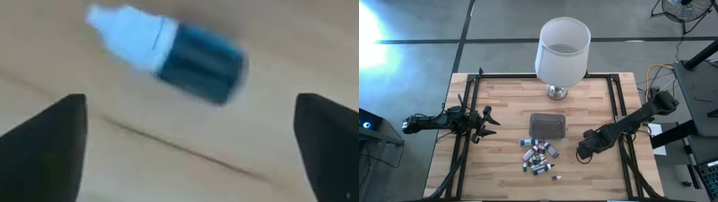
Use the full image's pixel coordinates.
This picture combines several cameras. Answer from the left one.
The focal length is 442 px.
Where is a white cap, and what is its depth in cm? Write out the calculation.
Position in the image: (133, 37)
Edge pixels: (88, 10), (168, 50)
Apparent size = √((168 − 88)² + (50 − 10)²) = 89 px
Real size ≈ 2.9 cm
Depth = focal length × real size / apparent size = 442 × 2.9 / 89 = 14.4 cm
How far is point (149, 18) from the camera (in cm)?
13.7
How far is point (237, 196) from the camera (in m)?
0.176
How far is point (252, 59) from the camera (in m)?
0.144
